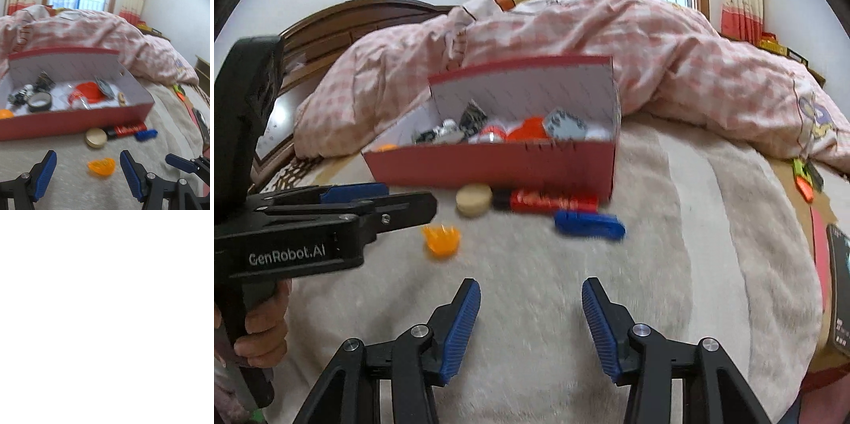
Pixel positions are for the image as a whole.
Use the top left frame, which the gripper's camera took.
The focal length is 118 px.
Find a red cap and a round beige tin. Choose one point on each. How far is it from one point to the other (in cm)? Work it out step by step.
Red cap: pixel (89, 92), depth ≈ 23.2 cm
Round beige tin: pixel (95, 137), depth ≈ 16.9 cm
Gap across the image ≈ 8.2 cm
Depth gap = 23.2 - 16.9 = 6.3 cm
Straight-line distance = sqrt(gap across the image^2 + depth gap^2) = sqrt(8.2^2 + 6.3^2) = 10.3 cm
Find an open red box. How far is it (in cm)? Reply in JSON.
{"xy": [66, 125], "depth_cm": 16.1}
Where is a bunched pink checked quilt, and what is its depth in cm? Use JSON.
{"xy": [66, 36], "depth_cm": 22.4}
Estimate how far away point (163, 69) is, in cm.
34.3
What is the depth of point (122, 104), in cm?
23.3
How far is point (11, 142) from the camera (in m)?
0.155
